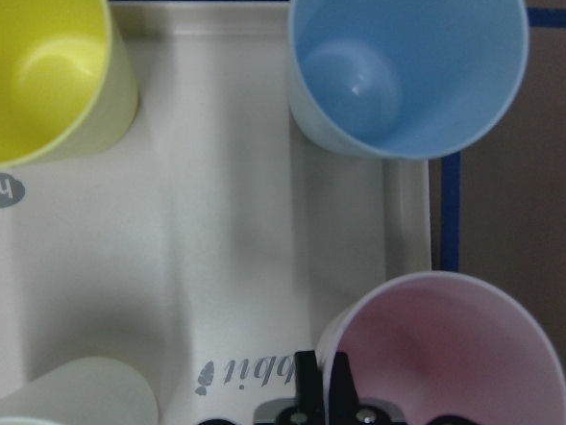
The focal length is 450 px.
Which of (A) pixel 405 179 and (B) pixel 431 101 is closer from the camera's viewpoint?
(B) pixel 431 101

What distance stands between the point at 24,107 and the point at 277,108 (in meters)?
0.12

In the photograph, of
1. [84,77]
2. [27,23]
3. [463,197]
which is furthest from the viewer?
[463,197]

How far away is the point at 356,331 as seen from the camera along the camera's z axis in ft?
0.69

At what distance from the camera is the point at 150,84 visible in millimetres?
212

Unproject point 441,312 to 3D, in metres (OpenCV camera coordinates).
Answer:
(0.065, 0.041, 0.182)

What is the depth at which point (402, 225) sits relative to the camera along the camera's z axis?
0.747ft

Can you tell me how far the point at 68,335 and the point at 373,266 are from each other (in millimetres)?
152

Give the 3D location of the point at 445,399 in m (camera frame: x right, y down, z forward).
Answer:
(0.070, 0.081, 0.191)

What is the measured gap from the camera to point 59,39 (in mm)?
202

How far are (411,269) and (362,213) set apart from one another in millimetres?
39

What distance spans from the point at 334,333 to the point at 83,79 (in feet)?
0.53

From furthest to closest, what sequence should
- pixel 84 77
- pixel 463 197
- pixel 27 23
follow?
1. pixel 463 197
2. pixel 84 77
3. pixel 27 23

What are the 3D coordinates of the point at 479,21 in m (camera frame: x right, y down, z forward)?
(0.069, -0.067, 0.157)

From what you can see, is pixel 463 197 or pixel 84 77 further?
pixel 463 197

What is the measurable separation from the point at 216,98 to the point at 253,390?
14.5cm

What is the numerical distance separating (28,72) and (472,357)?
0.748 ft

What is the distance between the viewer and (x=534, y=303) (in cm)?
24.0

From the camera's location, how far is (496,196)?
236mm

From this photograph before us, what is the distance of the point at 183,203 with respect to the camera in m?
0.21

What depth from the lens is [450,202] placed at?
0.23 metres

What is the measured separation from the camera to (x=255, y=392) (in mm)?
222
